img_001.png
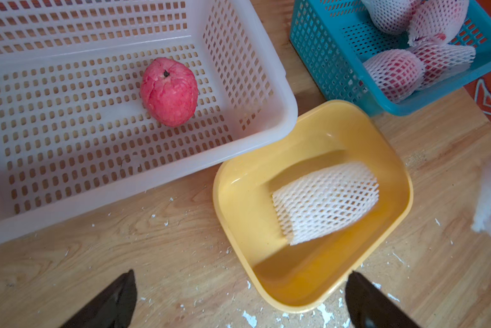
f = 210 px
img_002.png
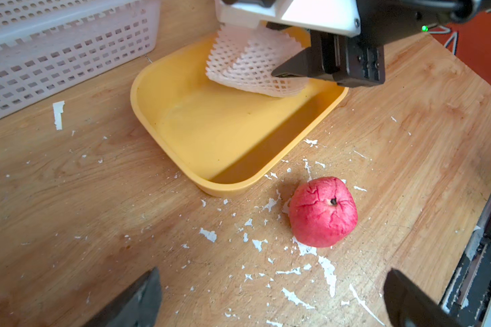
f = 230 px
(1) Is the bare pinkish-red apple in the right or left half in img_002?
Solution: right
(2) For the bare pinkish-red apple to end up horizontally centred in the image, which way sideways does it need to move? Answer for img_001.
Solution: right
